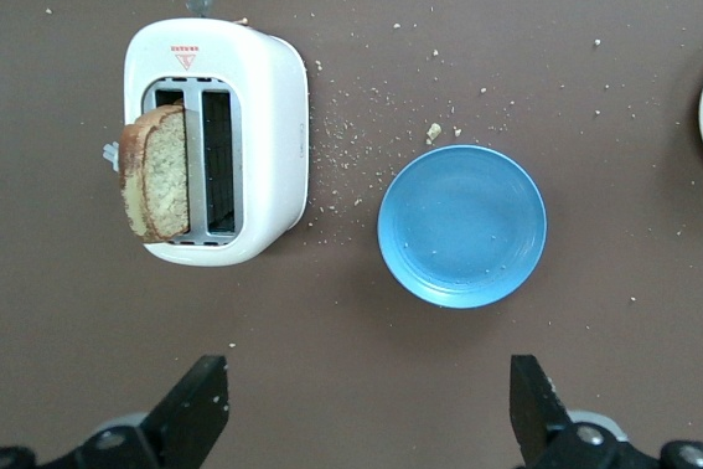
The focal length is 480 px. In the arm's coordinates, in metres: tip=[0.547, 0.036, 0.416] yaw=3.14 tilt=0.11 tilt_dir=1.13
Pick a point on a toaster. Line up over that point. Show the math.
Toaster: at (256, 142)
Spot straight below the gripper: (408, 172)
Gap right in the picture ≈ -0.127 m
Gap up in the picture ≈ 0.052 m
Picture right, in the arm's axes = (cos(yaw), sin(yaw)) = (cos(3.14), sin(3.14)) = (-1.000, 0.002)
Picture up, in the arm's axes = (-sin(yaw), cos(yaw)) = (-0.002, -1.000)
Move = gap right × picture right + gap up × picture up = -0.127 × (-1.000, 0.002) + 0.052 × (-0.002, -1.000) = (0.127, -0.052) m
Target = tip + move = (0.547, 0.036) + (0.127, -0.052) = (0.674, -0.016) m
Distance to move = √(0.127² + (-0.052)²) = 0.137 m
Already lined up (within 0.02 m)? 0.137 ≥ 0.02, so no
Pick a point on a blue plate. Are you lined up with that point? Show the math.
Blue plate: at (461, 226)
Spot straight below the gripper: (408, 172)
Gap right in the picture ≈ 0.063 m
Gap up in the picture ≈ -0.070 m
Picture right, in the arm's axes = (cos(yaw), sin(yaw)) = (cos(3.14), sin(3.14)) = (-1.000, 0.002)
Picture up, in the arm's axes = (-sin(yaw), cos(yaw)) = (-0.002, -1.000)
Move = gap right × picture right + gap up × picture up = 0.063 × (-1.000, 0.002) + (-0.070) × (-0.002, -1.000) = (-0.063, 0.070) m
Target = tip + move = (0.547, 0.036) + (-0.063, 0.070) = (0.484, 0.106) m
Distance to move = √((-0.063)² + 0.070²) = 0.094 m
Lined up (within 0.02 m)? 0.094 ≥ 0.02, so no
